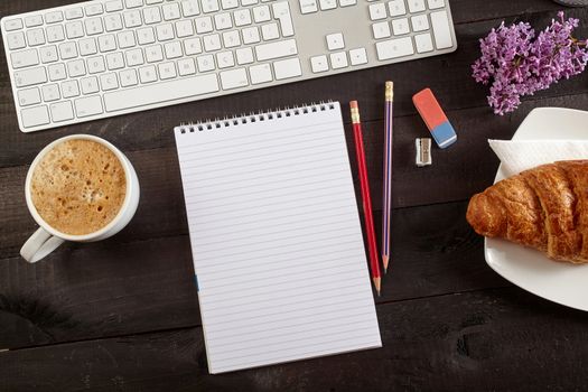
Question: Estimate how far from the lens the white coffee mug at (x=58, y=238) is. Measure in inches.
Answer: About 28.8 in.

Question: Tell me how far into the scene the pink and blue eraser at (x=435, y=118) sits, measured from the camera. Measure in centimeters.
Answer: About 78.5 cm.

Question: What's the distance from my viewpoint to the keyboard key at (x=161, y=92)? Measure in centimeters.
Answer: About 78.4 cm.

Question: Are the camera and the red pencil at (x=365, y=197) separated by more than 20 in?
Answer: Yep.

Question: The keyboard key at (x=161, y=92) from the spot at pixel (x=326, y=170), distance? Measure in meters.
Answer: About 0.166 m.

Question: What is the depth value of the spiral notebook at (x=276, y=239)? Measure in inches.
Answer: About 30.6 in.

